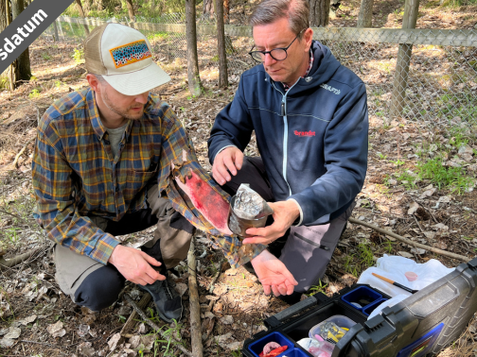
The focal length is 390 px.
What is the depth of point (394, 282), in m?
2.53
